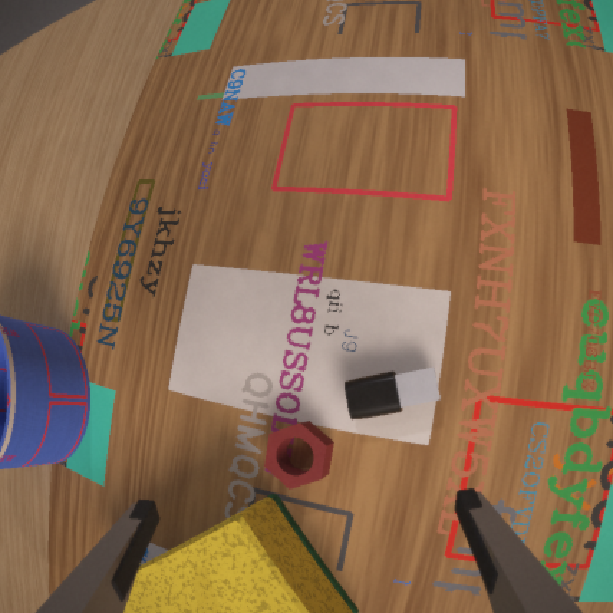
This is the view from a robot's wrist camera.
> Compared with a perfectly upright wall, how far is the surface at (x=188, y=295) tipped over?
90°.
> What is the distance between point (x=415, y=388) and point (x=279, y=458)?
2.6 in.
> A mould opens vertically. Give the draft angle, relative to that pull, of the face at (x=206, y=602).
90°.
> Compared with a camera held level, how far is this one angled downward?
70°.
